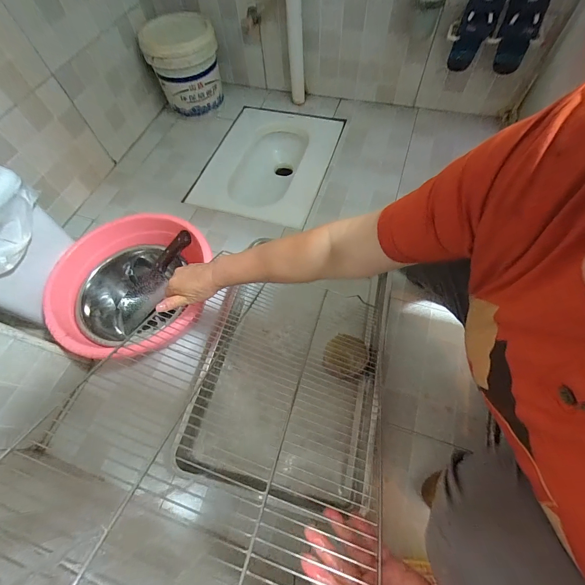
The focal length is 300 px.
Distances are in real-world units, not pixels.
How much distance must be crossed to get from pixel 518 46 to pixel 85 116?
4.293 ft

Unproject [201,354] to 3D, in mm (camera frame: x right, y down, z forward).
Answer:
(-232, 157, 757)

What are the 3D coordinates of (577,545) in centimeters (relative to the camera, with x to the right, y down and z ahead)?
(19.4, 17.3, 20.3)

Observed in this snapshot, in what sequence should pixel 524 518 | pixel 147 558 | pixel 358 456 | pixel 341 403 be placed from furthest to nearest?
pixel 341 403 > pixel 358 456 > pixel 147 558 > pixel 524 518

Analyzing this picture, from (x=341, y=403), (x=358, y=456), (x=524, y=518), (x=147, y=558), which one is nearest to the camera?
(x=524, y=518)

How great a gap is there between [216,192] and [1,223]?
60.7cm

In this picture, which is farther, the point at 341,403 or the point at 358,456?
the point at 341,403

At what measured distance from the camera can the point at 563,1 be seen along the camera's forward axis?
0.767 m

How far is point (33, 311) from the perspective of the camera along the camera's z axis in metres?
0.684

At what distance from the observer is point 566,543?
214 mm

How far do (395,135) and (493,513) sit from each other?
45.61 inches

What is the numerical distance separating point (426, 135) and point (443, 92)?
143 millimetres

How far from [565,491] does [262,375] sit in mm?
598

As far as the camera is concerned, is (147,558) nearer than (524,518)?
No

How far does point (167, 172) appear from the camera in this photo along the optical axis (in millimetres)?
1052

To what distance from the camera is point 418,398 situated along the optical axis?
25.61 inches

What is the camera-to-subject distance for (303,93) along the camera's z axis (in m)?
1.201

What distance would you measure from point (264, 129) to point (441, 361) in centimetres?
99.2

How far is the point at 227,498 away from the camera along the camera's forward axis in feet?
1.994

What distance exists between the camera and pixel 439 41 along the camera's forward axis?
2.921ft

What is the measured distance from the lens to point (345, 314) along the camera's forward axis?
74.8cm

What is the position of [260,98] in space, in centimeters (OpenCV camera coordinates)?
(-13.8, -82.5, 126.5)

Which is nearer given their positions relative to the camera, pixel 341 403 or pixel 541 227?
pixel 541 227
